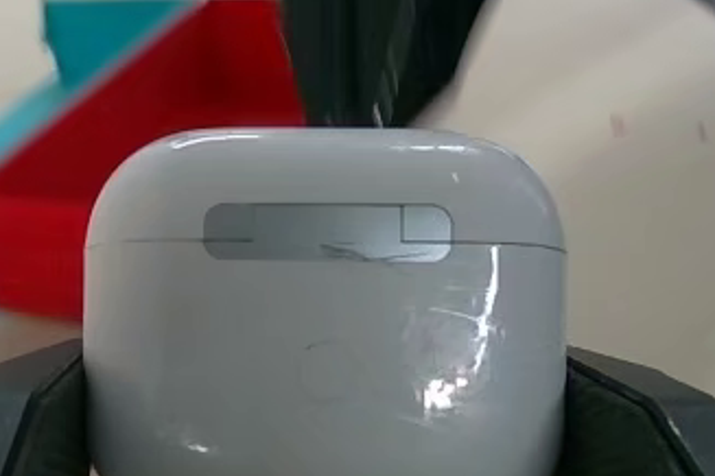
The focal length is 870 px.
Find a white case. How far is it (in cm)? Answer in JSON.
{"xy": [324, 335], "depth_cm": 8.7}
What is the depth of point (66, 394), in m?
0.089
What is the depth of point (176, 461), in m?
0.088
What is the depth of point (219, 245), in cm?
8.8
